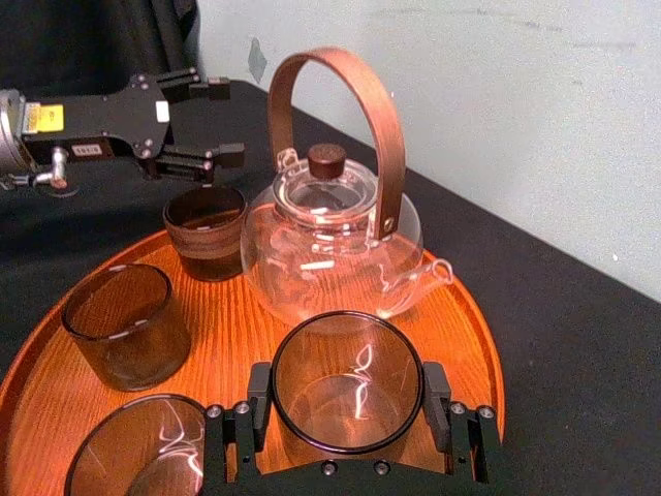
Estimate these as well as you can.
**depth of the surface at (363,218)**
From the viewpoint of this photo, the surface at (363,218) is 26.9 centimeters away.

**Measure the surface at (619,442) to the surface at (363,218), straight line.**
As the crow flies, the surface at (619,442) to the surface at (363,218) is 20.8 centimeters.

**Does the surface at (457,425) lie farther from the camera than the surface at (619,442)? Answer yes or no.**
No

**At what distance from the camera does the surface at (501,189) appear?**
The z-distance from the camera to the surface at (501,189) is 42.1 centimeters.

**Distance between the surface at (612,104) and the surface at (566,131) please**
distance from the surface at (612,104) to the surface at (566,131) is roughly 4.0 centimeters

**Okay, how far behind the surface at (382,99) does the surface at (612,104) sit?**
Measured from the camera, the surface at (612,104) sits behind the surface at (382,99) by 9.1 centimeters.

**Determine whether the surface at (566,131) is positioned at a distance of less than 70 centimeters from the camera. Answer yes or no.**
Yes

